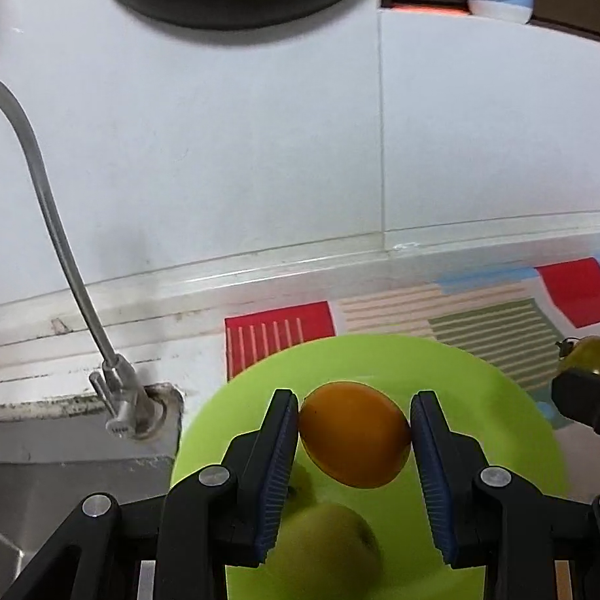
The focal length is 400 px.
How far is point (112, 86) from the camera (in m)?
0.217
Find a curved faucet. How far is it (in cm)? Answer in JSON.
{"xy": [52, 220], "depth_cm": 17.2}
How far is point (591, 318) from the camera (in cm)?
32.0
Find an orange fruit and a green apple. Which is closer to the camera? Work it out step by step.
Orange fruit: pixel (354, 433), depth ~ 11.1 cm
Green apple: pixel (326, 555), depth ~ 13.4 cm
Compare the depths: 11.1 < 13.4
Answer: orange fruit
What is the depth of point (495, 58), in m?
0.269
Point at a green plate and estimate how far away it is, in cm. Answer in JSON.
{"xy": [523, 431], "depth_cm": 21.6}
